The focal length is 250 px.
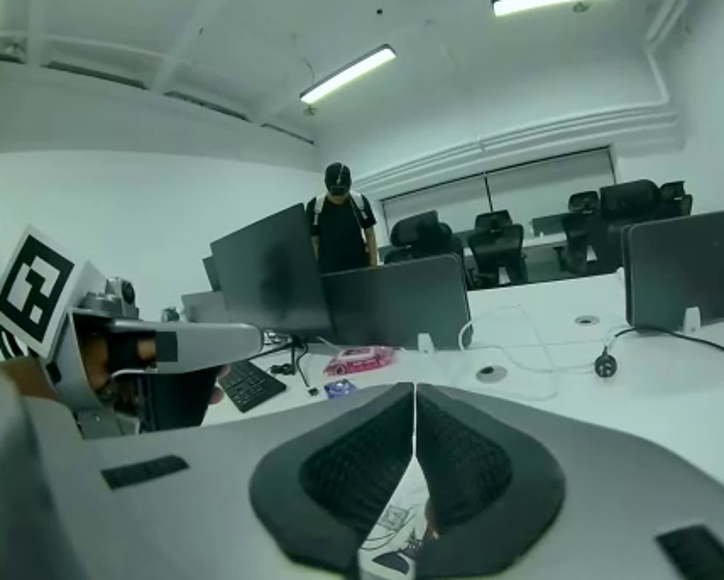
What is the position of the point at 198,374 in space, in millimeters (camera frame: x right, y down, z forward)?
(-123, 64, 182)

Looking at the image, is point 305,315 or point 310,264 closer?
point 310,264

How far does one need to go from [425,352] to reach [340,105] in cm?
395.8

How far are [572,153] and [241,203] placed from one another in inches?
172.73

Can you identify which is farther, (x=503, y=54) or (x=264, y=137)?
(x=264, y=137)

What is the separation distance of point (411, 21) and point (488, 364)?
3245 millimetres

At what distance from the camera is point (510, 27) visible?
163.2 cm

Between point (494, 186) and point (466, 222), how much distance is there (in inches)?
26.66

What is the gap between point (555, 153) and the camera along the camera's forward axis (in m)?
2.36

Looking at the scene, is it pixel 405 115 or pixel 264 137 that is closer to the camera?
pixel 405 115

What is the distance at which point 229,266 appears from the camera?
95.0 centimetres

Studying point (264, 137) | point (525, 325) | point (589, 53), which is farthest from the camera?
point (264, 137)

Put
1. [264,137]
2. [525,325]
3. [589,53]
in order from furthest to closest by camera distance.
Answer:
[264,137] → [589,53] → [525,325]

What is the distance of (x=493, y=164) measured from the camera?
2821 mm

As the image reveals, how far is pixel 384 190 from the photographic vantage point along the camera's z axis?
12.109 ft

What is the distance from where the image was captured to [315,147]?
4084mm

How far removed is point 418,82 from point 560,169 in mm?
2330

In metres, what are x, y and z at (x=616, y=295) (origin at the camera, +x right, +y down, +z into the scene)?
(0.812, 0.043, 0.576)

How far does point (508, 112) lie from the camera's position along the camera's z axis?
2.27 m

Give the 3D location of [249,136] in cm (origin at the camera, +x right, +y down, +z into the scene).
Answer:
(-167.5, -209.6, 318.6)

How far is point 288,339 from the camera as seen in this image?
1019 mm

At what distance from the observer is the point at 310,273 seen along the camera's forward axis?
67.5cm

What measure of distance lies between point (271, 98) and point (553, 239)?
13.573ft
